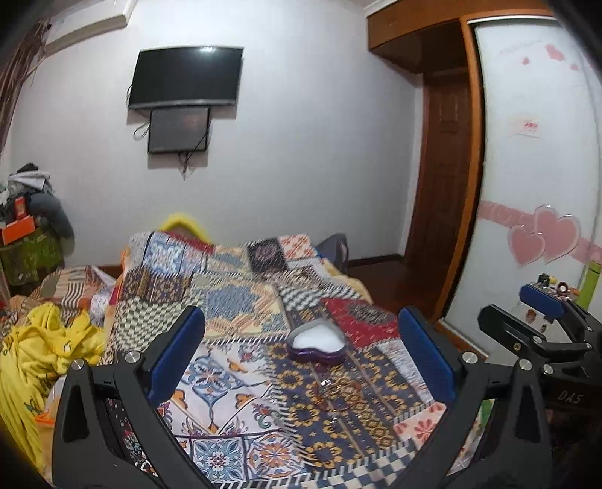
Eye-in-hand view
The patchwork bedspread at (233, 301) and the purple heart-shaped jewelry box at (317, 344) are 23 centimetres apart.
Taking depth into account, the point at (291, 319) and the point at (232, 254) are 53 centimetres apart.
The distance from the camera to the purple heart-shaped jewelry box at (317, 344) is 37 centimetres.
